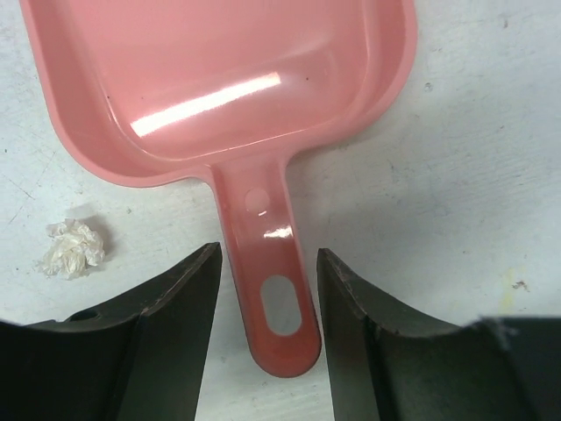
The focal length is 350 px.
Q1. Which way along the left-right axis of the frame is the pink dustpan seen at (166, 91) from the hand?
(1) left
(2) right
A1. (1)

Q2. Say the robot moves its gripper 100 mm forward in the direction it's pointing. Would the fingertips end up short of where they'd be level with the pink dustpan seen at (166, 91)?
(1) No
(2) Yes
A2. (1)

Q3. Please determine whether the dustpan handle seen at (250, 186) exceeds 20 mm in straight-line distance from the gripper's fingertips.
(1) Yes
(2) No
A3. (1)

